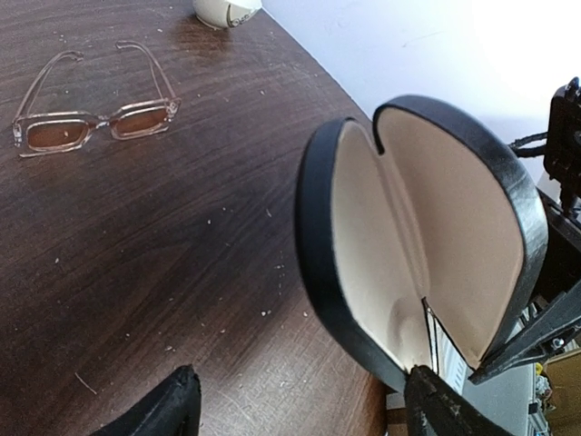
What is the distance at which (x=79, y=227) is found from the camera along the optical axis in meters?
0.18

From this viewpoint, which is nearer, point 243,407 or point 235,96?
point 243,407

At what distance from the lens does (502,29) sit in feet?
1.36

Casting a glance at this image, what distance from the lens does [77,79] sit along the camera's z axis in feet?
0.73

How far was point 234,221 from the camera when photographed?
273 mm

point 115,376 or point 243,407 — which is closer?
point 115,376

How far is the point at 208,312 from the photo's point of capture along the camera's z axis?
21.9 cm

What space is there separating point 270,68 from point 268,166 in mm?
215

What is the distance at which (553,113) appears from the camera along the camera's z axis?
0.09 metres

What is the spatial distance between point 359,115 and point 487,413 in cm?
60.2

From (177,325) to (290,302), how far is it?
0.347 ft

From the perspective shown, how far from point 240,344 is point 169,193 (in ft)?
0.45

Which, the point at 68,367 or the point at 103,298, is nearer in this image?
the point at 68,367

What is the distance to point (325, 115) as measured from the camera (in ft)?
1.55

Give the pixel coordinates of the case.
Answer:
(427,227)

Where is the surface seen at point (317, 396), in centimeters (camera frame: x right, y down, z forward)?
(1.6, 14.8, 23.9)

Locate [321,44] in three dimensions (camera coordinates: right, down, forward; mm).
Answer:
(54, -416, 613)

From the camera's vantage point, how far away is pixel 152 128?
252mm
